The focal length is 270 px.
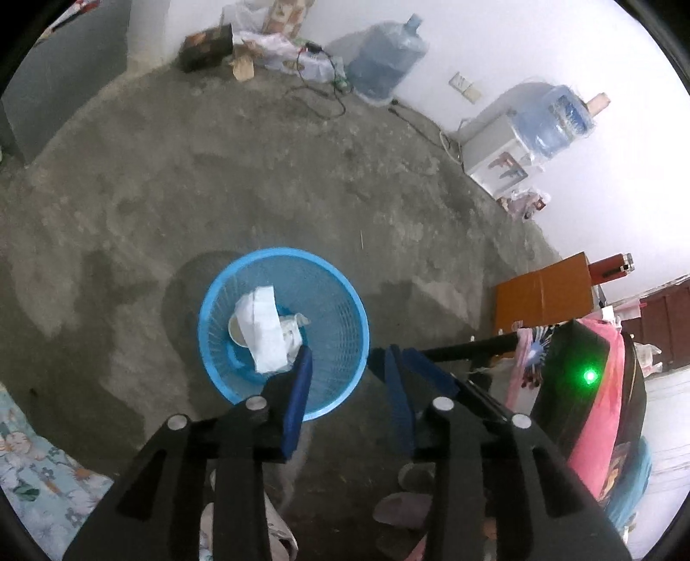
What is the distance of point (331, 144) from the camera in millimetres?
737

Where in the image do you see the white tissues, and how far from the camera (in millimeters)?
[263, 332], 425 millimeters

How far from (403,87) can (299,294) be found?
113.9cm

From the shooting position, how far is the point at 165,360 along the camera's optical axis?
16.30 inches

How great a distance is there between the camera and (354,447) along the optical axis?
537 millimetres

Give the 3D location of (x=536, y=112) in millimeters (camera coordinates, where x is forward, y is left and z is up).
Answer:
(709, -814, 759)

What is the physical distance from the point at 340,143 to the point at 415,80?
62.8 centimetres

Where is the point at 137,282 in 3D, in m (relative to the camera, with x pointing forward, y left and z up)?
(0.419, 0.420, 0.017)

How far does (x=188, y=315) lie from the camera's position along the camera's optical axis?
0.456m

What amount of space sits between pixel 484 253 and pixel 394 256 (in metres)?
0.478

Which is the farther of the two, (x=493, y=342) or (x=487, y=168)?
(x=487, y=168)

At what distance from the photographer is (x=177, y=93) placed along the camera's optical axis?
1.780ft

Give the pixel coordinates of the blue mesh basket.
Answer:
(341,315)

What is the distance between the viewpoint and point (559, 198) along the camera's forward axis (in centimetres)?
113.0

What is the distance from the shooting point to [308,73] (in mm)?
765

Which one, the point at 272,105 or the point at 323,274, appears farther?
the point at 272,105

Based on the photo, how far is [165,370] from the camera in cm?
40.9

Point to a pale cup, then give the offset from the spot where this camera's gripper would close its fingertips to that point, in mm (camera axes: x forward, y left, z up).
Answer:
(235, 332), offset (288, 184, -36)

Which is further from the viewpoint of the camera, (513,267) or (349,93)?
(513,267)

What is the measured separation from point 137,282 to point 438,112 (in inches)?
54.38
